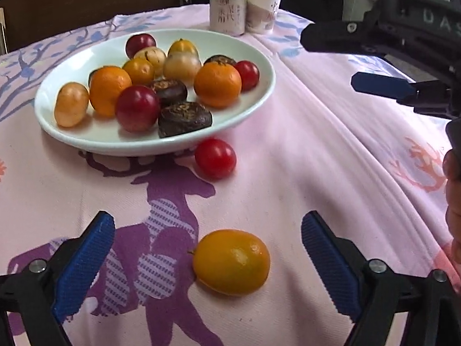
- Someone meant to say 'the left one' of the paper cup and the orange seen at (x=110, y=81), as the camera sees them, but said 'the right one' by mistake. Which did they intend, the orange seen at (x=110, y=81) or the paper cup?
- the orange
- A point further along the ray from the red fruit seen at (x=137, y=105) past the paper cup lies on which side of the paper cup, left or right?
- right
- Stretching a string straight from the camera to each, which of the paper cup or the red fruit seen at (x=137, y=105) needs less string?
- the red fruit
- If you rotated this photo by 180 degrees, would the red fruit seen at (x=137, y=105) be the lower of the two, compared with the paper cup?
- no
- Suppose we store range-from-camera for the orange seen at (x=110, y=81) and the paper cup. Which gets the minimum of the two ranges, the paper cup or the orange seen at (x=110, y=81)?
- the orange
